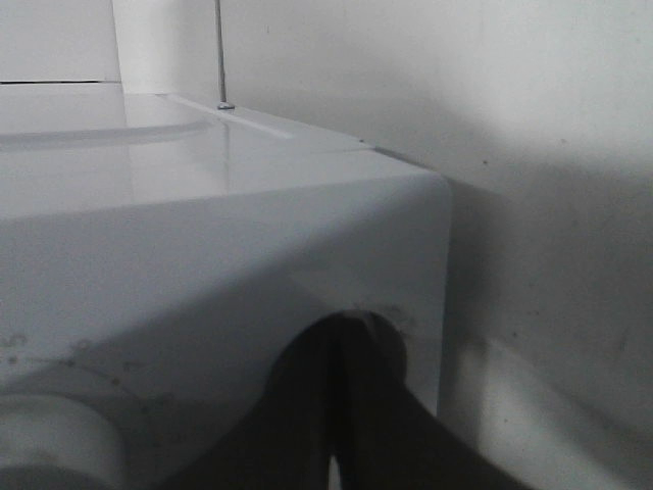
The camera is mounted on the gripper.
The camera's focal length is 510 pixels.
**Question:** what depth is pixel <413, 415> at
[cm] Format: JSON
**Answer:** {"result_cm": 7.9}

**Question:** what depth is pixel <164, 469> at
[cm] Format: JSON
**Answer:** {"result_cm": 9.3}

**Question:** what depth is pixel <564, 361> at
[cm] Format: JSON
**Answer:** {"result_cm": 11.2}

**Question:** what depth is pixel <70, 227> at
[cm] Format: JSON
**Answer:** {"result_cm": 7.8}

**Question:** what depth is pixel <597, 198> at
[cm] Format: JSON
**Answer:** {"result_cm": 10.1}

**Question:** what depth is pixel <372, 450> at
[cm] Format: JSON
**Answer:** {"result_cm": 6.9}

